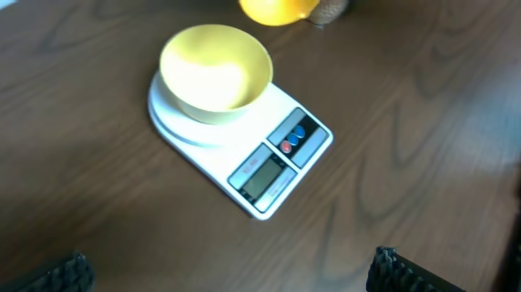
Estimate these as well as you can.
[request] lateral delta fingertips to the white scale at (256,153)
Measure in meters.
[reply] Right: 0.027 m
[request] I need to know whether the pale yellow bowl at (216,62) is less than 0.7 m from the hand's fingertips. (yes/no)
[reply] Yes
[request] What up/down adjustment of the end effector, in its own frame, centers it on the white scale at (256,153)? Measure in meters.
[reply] Down: 0.069 m
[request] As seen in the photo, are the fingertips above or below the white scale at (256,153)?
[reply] Below
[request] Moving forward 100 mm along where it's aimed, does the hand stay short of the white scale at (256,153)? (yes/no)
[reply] Yes
